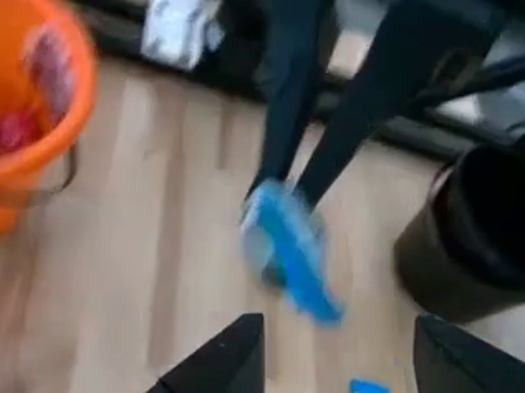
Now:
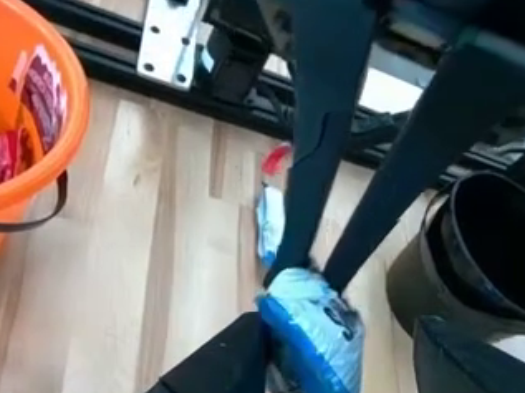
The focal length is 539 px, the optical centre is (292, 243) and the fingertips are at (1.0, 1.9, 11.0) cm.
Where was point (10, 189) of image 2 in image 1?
[22, 161]
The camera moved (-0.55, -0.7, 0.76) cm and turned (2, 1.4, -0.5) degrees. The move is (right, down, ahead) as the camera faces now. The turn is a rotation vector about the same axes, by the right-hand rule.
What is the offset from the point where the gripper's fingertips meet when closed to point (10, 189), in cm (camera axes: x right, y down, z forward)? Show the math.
Match in image 1: (22, 161)
Lens distortion: small, but there's too little parallax to triangulate reliably
Estimated depth: about 24.2 cm
Right of the camera = (x - centre x) * depth / focal length = (10 - 292) * 24.2 / 539 = -12.7 cm
Down from the camera = (y - centre y) * depth / focal length = (189 - 243) * 24.2 / 539 = -2.4 cm
From the fingertips = (right, down, depth) - fingertips = (-12.7, -2.4, 24.2) - (1.0, 1.9, 11.0) = (-13.7, -4.3, 13.2) cm
Between the fingers? no
